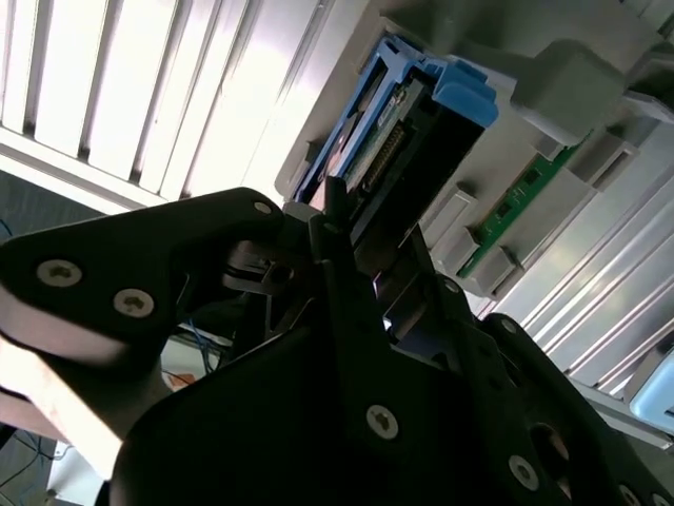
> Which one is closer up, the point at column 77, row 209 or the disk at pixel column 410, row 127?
Pretty sure it's the disk at pixel column 410, row 127.
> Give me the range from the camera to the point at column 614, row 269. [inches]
Around 13.9 in.
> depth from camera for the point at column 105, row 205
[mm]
About 333 mm.
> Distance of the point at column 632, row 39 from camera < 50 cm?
Yes
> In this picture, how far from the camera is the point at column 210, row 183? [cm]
The camera is 32.4 cm from the point at column 210, row 183.
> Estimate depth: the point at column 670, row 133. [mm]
Somewhere near 294 mm.
